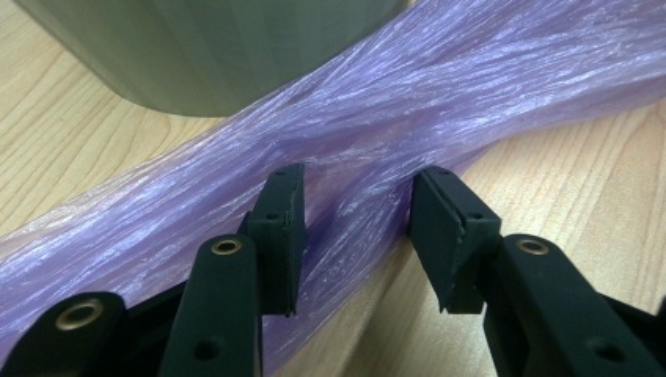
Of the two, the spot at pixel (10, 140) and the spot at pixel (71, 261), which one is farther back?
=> spot at pixel (10, 140)
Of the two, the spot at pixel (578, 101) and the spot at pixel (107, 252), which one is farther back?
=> spot at pixel (578, 101)
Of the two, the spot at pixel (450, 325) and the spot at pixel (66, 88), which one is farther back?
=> spot at pixel (66, 88)
